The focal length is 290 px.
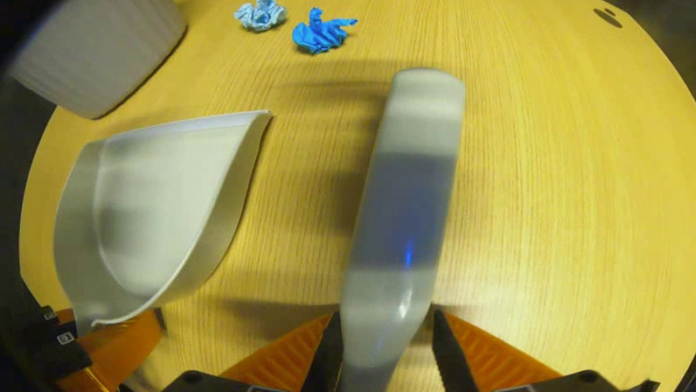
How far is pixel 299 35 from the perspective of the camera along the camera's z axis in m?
0.19

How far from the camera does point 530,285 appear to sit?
126mm

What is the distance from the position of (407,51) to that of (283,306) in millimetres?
215

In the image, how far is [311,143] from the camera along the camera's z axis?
17.2 cm

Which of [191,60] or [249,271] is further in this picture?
[191,60]

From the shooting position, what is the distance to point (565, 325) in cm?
11.3

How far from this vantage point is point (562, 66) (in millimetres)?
163

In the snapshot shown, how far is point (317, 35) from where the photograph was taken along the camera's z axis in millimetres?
192

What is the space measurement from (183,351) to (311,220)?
147 millimetres

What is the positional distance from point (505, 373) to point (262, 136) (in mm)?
198

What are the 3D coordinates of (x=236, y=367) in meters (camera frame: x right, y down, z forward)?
(-0.045, 0.072, 0.081)

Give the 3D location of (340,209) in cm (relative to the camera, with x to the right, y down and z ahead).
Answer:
(-0.4, 0.9, 15.7)

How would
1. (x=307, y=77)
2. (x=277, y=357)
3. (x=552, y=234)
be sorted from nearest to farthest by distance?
(x=277, y=357), (x=552, y=234), (x=307, y=77)

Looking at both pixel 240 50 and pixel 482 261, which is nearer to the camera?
pixel 482 261

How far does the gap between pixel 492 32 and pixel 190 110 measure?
0.879ft

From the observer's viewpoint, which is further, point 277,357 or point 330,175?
point 330,175

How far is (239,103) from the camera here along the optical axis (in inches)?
7.53

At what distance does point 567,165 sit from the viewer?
0.464ft

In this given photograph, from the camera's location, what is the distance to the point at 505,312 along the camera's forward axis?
0.12 m

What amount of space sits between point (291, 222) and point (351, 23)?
0.19 meters

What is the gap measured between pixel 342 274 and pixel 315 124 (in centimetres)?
10.6

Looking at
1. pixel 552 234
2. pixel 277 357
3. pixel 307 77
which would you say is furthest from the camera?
pixel 307 77

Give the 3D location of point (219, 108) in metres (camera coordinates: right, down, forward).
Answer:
(-0.103, -0.078, 0.193)
